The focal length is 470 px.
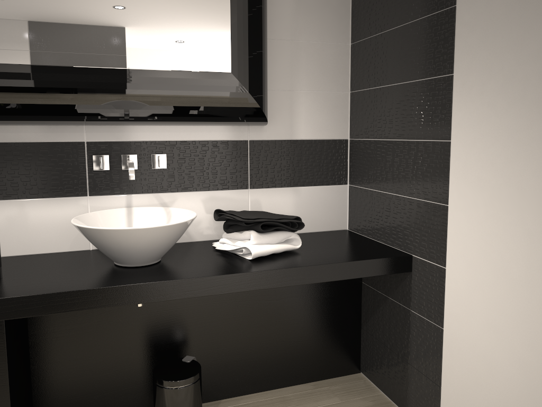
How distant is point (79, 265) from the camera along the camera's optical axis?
2.14 metres

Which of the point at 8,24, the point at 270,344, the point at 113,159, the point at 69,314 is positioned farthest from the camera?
the point at 270,344

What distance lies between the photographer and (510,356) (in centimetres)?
176

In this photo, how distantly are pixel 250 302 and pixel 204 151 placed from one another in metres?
0.86

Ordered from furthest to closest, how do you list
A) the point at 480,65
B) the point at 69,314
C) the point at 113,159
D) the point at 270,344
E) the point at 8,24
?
the point at 270,344 → the point at 113,159 → the point at 69,314 → the point at 8,24 → the point at 480,65

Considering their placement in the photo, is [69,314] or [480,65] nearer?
[480,65]

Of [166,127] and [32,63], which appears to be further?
[166,127]

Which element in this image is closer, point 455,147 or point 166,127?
point 455,147

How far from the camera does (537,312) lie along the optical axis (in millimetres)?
1639

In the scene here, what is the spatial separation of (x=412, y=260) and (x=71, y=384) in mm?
1775

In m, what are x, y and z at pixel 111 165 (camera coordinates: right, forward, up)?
(-0.82, 2.42, 0.12)

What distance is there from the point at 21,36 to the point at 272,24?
1.27 meters

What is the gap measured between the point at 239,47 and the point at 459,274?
4.80ft

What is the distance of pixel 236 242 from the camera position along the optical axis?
7.67 feet

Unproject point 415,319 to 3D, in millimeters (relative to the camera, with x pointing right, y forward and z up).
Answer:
(708, 2301, -643)

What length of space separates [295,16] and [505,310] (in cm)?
184

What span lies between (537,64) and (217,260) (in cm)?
152

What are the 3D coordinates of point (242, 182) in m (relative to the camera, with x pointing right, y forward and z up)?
(-0.16, 2.66, 0.03)

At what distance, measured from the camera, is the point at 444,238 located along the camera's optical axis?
2076 millimetres

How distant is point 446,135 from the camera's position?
6.67 feet

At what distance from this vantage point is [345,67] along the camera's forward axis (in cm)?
279

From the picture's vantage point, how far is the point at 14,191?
2.28m

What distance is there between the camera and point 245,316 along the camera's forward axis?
255 cm
